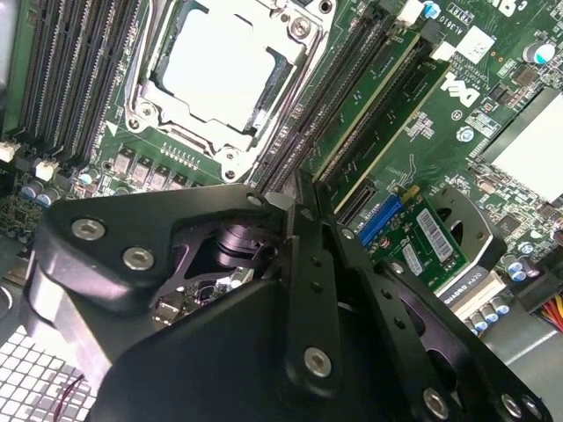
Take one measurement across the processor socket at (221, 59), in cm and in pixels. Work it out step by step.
True size ≈ 7.0 cm
Edges: (158, 25), (295, 99)
Size in pixels = √((295 − 158)² + (99 − 25)²) = 156 px
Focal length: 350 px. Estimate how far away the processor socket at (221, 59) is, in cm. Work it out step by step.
Distance from the camera = focal length × true size / size in pixels = 350 × 7.0 / 156 = 15.7 cm
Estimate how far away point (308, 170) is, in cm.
18.5
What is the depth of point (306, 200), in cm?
14.7
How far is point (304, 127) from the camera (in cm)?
17.7
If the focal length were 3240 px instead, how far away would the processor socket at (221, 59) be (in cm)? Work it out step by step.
Distance from the camera = focal length × true size / size in pixels = 3240 × 7.0 / 156 = 145.4 cm
